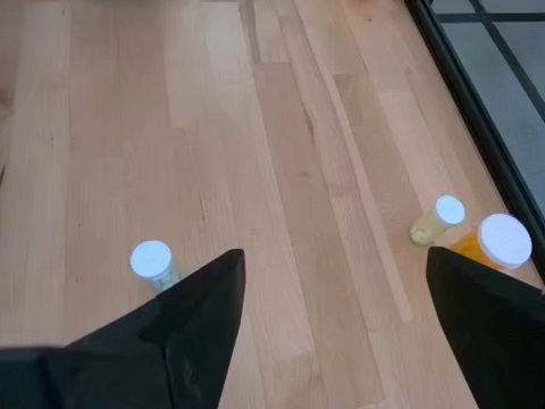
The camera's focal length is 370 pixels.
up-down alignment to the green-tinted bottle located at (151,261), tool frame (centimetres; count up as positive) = -7.1
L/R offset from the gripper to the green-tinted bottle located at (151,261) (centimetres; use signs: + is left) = +12.1
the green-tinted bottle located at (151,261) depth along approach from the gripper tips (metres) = 0.125
